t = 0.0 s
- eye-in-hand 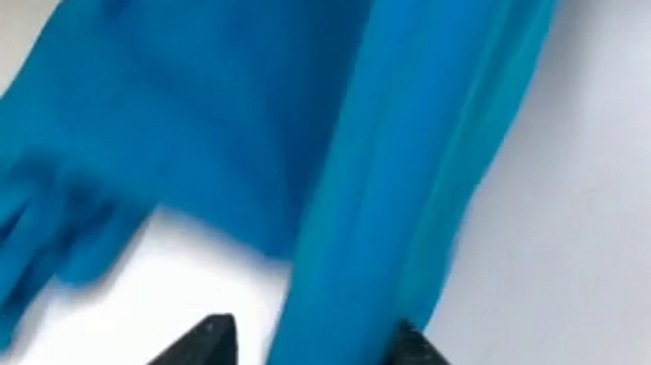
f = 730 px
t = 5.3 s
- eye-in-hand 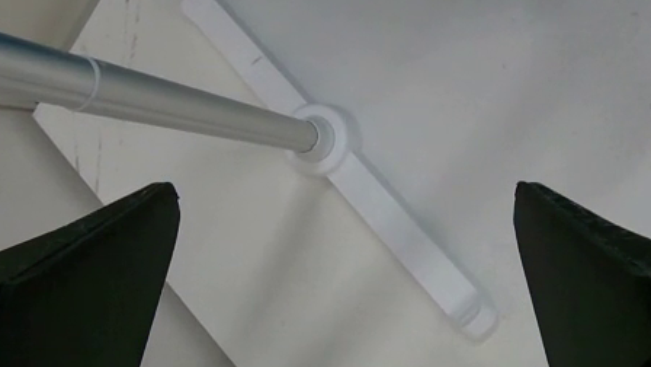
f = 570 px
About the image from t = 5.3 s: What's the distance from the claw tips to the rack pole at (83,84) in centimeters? 13.0
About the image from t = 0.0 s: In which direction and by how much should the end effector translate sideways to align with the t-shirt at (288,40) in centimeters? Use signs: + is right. -1.2
